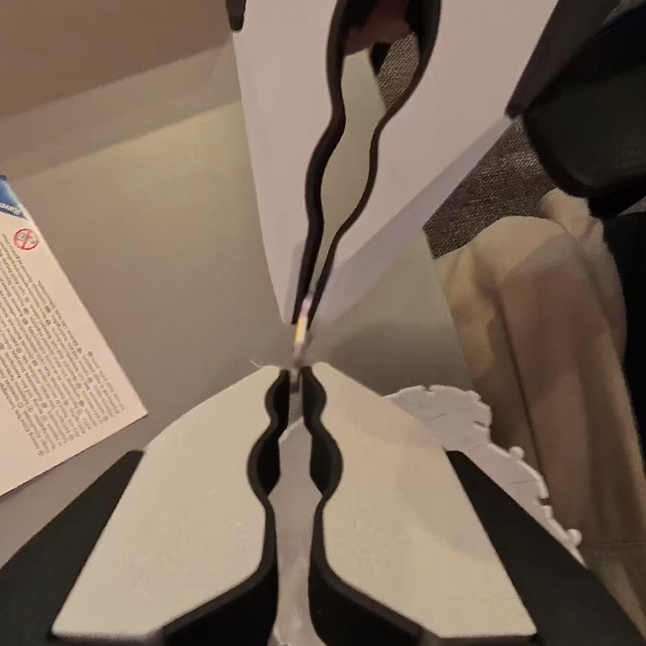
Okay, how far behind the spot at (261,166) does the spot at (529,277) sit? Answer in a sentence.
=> Taking the spot at (261,166) as the reference, the spot at (529,277) is farther away by 200 millimeters.
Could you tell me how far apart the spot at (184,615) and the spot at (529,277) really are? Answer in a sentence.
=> Taking depth into account, the spot at (184,615) and the spot at (529,277) are 306 millimeters apart.
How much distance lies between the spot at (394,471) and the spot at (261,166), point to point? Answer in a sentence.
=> The real-world distance between the spot at (394,471) and the spot at (261,166) is approximately 76 millimeters.
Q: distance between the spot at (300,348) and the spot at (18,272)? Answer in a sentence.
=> A string stretched from the spot at (300,348) to the spot at (18,272) would measure 194 millimeters.
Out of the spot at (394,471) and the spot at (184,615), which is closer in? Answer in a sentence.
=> Between the spot at (184,615) and the spot at (394,471), the nearer to the camera turns out to be the spot at (184,615).
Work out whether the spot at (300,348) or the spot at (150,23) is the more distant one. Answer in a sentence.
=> Of the spot at (300,348) and the spot at (150,23), the one farther from the camera is the spot at (150,23).
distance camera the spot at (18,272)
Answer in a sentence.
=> In this image, the depth of the spot at (18,272) is roughly 250 millimeters.
